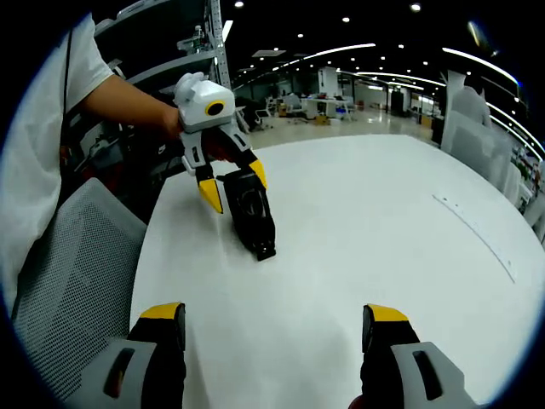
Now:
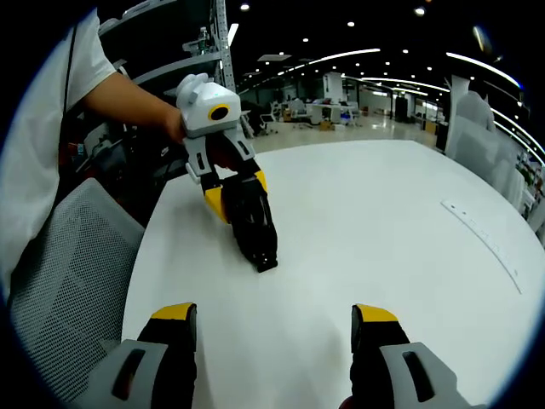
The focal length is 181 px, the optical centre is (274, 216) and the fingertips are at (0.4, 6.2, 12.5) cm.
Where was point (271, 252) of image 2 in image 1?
[269, 242]
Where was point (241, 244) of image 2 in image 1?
[241, 235]
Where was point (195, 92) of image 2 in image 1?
[192, 89]
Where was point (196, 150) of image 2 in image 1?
[192, 144]
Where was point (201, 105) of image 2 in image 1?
[198, 101]
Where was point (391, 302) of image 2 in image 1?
[391, 295]
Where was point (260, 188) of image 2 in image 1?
[259, 183]
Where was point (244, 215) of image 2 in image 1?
[245, 207]
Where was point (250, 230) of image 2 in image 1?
[250, 221]
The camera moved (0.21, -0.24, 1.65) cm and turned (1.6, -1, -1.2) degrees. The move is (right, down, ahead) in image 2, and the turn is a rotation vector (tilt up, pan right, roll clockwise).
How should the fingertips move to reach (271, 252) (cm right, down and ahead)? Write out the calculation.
In image 1: (269, 242)
Lens distortion: small
Without the rotation = (269, 242) rotated by (-1.6, 1, 1.2) degrees = (272, 247)
Disparity in y = 247 − 252 = -5 px, too small to triangulate
Estimated depth ≈ 20.9 cm
Right of the camera ≈ -0.4 cm
Down from the camera ≈ 4.3 cm
From the fingertips = (right, down, depth) − fingertips = (-0.4, 4.3, 20.9) − (0.4, 6.2, 12.5) = (-0.8, -1.9, 8.4) cm
If I closed now, would that point be between the fingertips? no
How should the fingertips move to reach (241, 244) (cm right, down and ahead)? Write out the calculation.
In image 1: (241, 235)
Lens distortion: small
Without the rotation = (241, 235) rotated by (-1.6, 1, 1.2) degrees = (244, 239)
Disparity in y = 239 − 244 = -5 px, too small to triangulate
Estimated depth ≈ 21.7 cm
Right of the camera = (x − centre x) × depth / focal length = (241 − 274) × 21.7 / 181 = -4.0 cm
Down from the camera = (y − centre y) × depth / focal length = (244 − 216) × 21.7 / 181 = 3.4 cm
From the fingertips = (right, down, depth) − fingertips = (-4.0, 3.4, 21.7) − (0.4, 6.2, 12.5) = (-4.4, -2.8, 9.2) cm
If I closed now, would that point be between the fingertips? no
